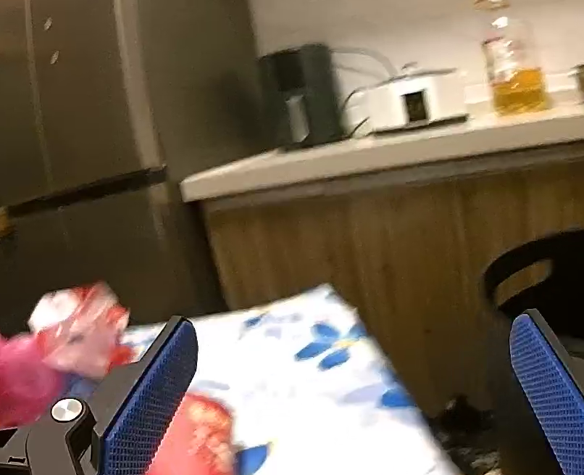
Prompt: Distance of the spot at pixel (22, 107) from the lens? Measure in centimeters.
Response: 106

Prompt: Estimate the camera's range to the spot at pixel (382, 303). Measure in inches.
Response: 38

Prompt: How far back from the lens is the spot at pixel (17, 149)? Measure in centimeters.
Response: 111

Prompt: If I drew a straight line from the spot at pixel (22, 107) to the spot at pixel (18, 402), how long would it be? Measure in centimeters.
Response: 106

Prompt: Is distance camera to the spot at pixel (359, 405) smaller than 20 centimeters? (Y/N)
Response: N

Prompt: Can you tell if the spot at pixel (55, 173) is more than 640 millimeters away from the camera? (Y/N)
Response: Y

